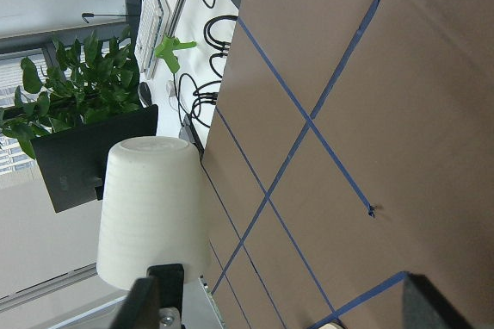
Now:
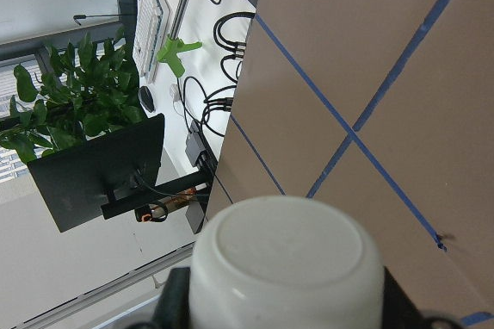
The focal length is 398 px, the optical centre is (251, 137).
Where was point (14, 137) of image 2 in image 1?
[16, 126]
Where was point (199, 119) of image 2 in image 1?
[189, 111]
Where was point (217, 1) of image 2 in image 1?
[210, 5]
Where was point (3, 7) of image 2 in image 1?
[14, 1]
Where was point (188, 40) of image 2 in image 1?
[184, 40]
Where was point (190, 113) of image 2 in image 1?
[183, 107]
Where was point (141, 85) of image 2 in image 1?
[141, 81]
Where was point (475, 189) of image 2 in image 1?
[395, 165]
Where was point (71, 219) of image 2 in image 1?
[65, 199]
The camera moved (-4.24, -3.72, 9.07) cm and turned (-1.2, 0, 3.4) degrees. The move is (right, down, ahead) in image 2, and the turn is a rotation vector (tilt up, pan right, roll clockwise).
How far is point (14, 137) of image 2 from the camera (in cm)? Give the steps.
In image 1: (16, 126)
Lens distortion: small
Without the rotation = (16, 126) rotated by (1.2, 0, -3.4) degrees = (15, 132)
Shift in y = 132 - 137 = -5 px, too small to triangulate
Estimated depth ~ 260.8 cm
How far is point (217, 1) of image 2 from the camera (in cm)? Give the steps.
In image 1: (210, 5)
Lens distortion: small
Without the rotation = (210, 5) rotated by (1.2, 0, -3.4) degrees = (202, -2)
Shift in x = 202 - 217 = -15 px
Pixels from centre = 202 - 251 = -49 px
Depth = (focal length * move right - pixels from centre * move ahead) / shift = (398 * (-4.24) - (-49) * 9.07) / (-15) = (-1687.52 - (-444.43)) / (-15) = -1243.09 / (-15) = 82.9 cm
